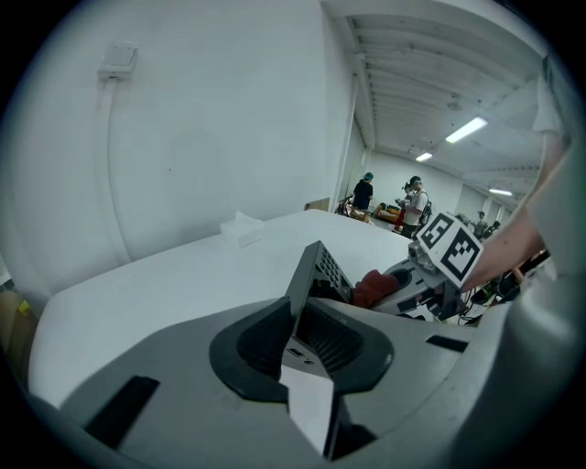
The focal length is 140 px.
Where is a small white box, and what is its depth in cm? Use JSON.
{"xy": [241, 232], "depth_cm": 35.1}
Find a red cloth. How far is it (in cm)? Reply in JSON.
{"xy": [377, 286], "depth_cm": 19.1}
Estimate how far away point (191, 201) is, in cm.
37.3
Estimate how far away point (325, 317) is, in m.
0.078
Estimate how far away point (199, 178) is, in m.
0.369
